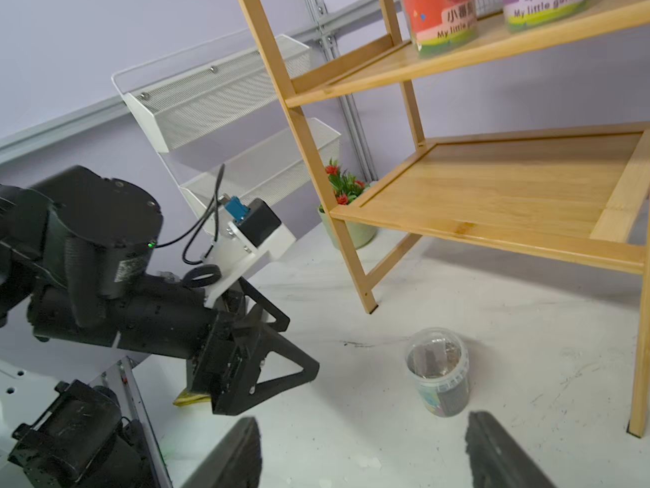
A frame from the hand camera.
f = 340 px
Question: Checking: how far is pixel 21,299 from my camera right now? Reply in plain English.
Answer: Looks like 25.3 cm.

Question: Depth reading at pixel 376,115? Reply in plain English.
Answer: Looks like 88.8 cm.

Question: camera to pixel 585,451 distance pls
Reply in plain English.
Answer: 27.8 cm, roughly.

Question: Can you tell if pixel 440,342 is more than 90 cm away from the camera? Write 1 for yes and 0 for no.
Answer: 0

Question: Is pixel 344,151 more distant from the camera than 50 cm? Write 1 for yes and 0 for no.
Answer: 1

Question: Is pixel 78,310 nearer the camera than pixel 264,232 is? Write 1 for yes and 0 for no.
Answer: 1

